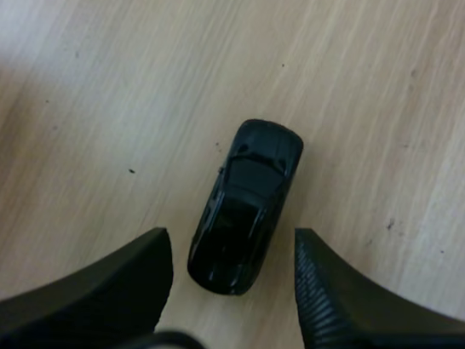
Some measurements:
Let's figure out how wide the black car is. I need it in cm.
2.7
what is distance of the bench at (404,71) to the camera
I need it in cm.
14.2
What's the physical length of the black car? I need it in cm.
6.7
